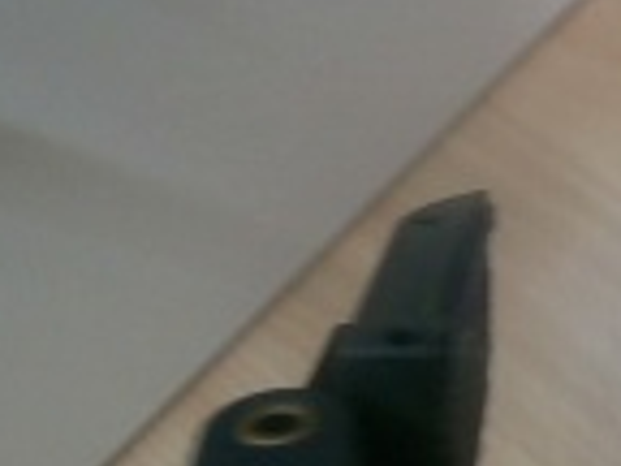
Check which of the box located at (170, 105) and the point at (485, 144) is farther from the camera.
The point at (485, 144)
Check which of the point at (217, 312) and the point at (213, 2) is farther from the camera.
The point at (217, 312)
Check which of the point at (32, 412) and the point at (66, 114) is farther from the camera.
The point at (32, 412)
Is the point at (97, 269) out past 50 cm from the camera?
No
Tell me the distance from the camera to the point at (528, 256). I need it in cm.
~30.0 cm
Estimate how far the point at (485, 144) lies from the box located at (170, 105) in the physical scene. I need it in cm.
~12.0 cm
